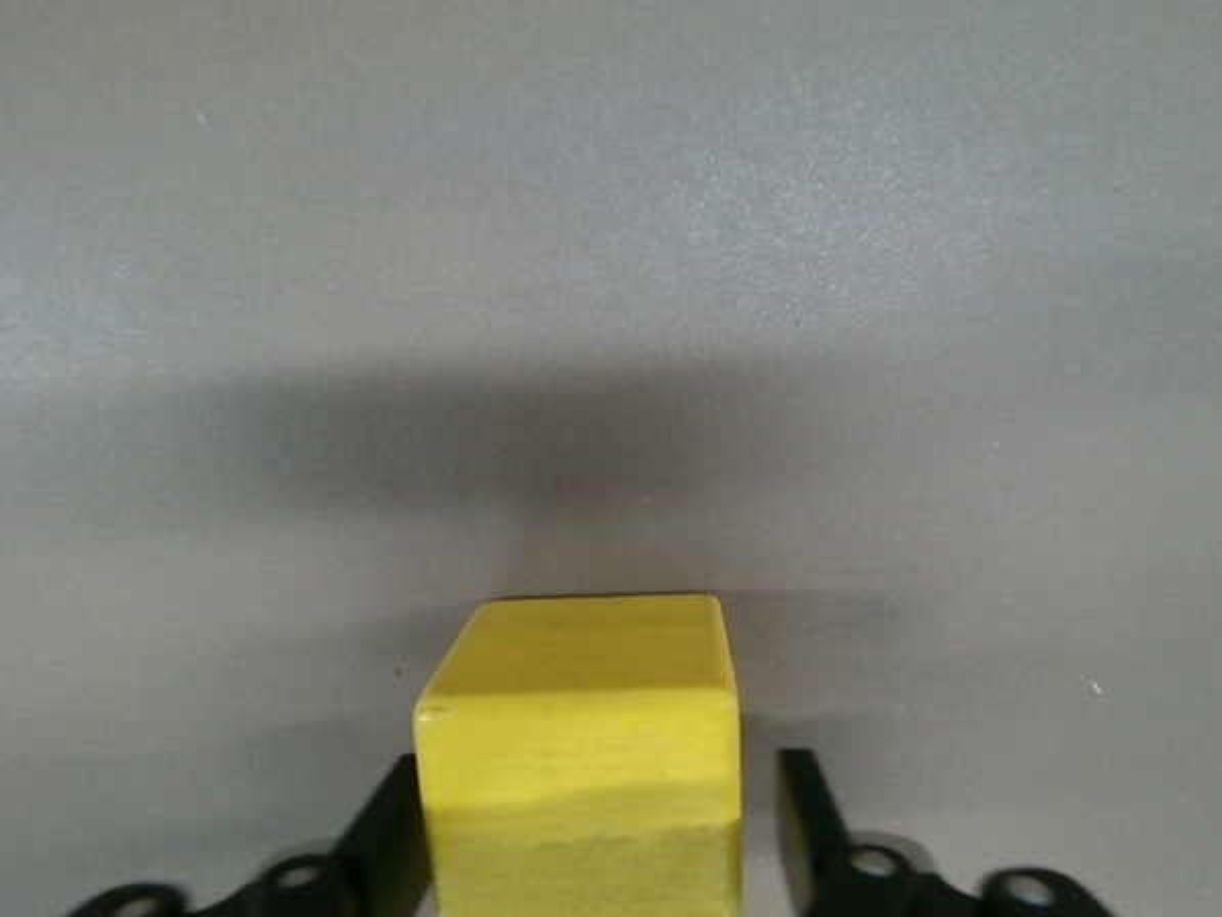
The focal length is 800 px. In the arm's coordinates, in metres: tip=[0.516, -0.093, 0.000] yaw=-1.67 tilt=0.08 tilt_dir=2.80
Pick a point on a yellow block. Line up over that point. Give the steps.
Yellow block: pixel (576, 721)
Spot straight below the gripper: (607, 782)
Error right in the image: about 0.000 m
Error up in the image: about 0.034 m
Image right, in the arm's axes = (cos(yaw), sin(yaw)) = (cos(-1.67), sin(-1.67)) = (-0.099, -0.995)
Image up, in the arm's axes = (-sin(yaw), cos(yaw)) = (0.995, -0.099)
Move = error right * image right + error up * image up = 0.000 * (-0.099, -0.995) + 0.034 * (0.995, -0.099) = (0.034, -0.003) m
Target = tip + move = (0.516, -0.093) + (0.034, -0.003) = (0.550, -0.096) m
Length of the move = sqrt(0.034^2 + (-0.003)^2) = 0.034 m
Already lined up (within 0.02 m)? 0.034 >= 0.02, so no
